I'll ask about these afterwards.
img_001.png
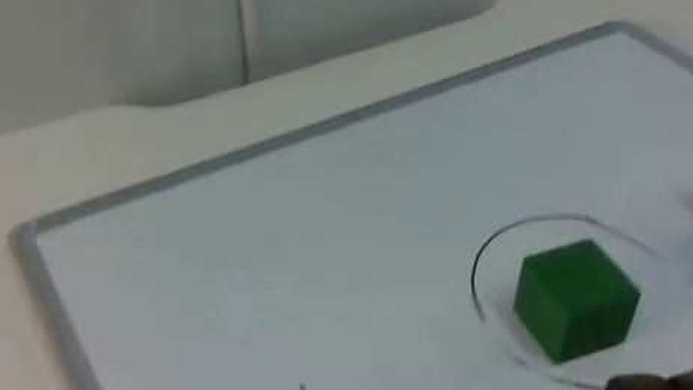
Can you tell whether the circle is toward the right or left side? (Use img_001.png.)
right
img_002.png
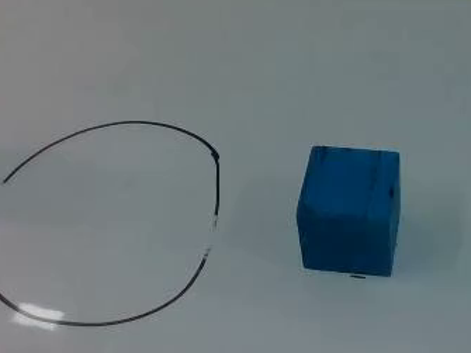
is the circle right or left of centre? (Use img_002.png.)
left
